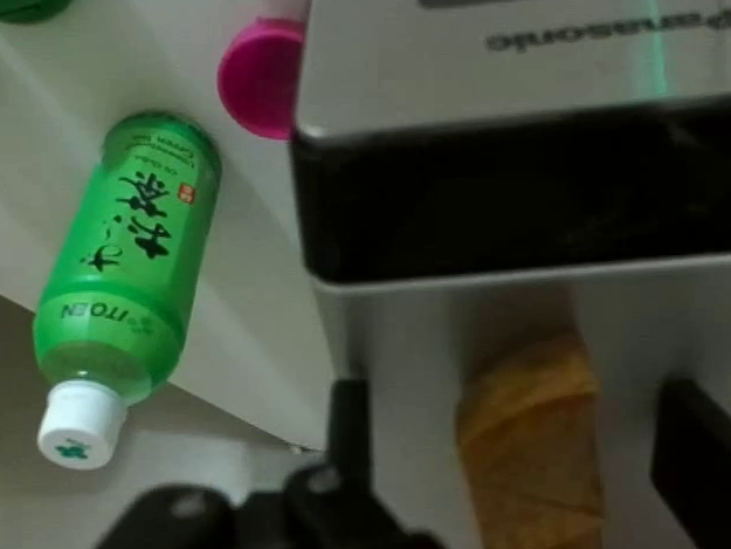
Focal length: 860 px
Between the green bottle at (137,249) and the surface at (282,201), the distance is 13.4 centimetres.
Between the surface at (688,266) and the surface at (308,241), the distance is 6.3 centimetres.
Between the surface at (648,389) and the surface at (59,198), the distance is 44.4 centimetres.
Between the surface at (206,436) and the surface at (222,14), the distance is 37.7 centimetres.
